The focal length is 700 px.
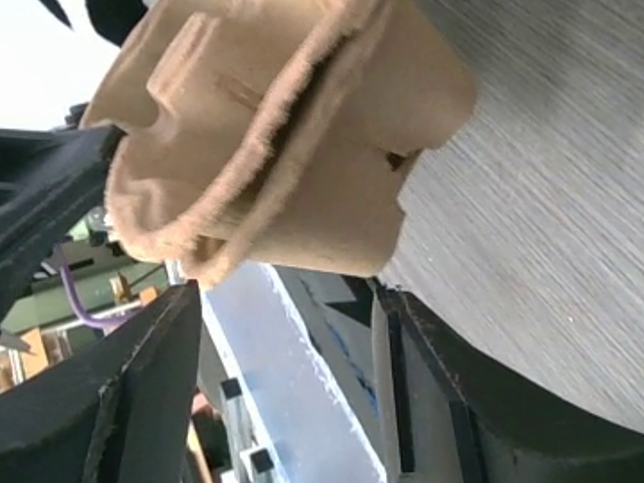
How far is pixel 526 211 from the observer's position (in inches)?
9.67

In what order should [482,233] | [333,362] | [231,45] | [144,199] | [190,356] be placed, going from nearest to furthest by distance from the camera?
[190,356] → [144,199] → [231,45] → [482,233] → [333,362]

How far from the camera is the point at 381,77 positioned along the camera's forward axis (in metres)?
0.165

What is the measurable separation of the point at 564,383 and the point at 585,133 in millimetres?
97

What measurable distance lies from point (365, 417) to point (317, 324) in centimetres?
7.7

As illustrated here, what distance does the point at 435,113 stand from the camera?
18.5cm

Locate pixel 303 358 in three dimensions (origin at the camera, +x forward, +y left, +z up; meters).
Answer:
(0.599, 0.016, -0.099)

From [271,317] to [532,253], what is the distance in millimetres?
438

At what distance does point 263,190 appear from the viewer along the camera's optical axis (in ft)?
0.486

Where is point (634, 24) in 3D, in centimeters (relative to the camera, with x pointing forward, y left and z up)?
(17.7, -7.9, 5.5)

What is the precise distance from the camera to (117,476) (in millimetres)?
83

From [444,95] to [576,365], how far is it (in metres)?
0.116

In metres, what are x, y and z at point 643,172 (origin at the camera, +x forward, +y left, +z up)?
(0.191, -0.087, 0.019)

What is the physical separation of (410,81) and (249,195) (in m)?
0.053

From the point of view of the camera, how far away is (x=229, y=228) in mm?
149

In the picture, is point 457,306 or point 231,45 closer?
point 231,45

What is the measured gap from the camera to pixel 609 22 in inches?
7.26

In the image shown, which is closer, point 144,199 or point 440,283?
point 144,199

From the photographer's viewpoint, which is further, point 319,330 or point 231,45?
point 319,330

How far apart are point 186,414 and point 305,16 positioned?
0.115 m

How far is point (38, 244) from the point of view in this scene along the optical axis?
0.231m

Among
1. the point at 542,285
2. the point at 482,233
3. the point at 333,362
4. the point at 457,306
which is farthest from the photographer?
the point at 333,362

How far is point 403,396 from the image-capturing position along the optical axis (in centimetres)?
11.9
